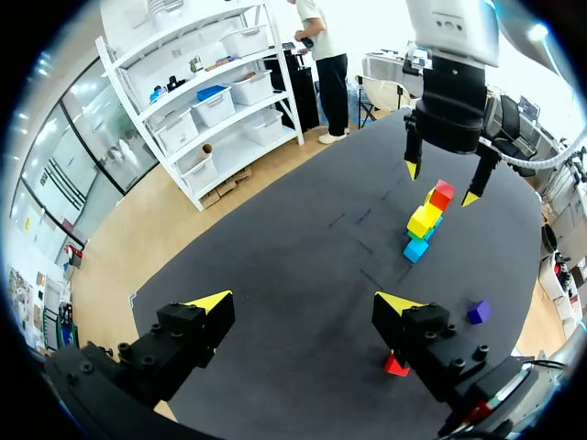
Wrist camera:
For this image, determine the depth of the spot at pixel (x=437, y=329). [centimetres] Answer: About 5.5 cm
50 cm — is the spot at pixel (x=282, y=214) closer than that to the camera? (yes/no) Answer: Yes
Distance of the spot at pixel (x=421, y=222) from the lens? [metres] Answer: About 0.237 m
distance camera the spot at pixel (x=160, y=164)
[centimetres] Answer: About 223.8 cm
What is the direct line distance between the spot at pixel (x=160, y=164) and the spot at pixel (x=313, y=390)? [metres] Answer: About 3.187 m
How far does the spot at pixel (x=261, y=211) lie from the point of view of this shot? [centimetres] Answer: About 41.0 cm
